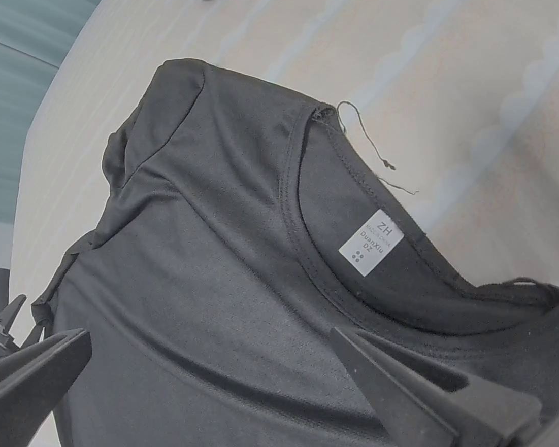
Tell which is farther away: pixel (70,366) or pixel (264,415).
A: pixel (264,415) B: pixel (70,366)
A
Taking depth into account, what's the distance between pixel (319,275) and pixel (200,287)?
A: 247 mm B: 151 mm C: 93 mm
C
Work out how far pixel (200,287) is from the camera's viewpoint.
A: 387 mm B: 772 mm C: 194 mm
C
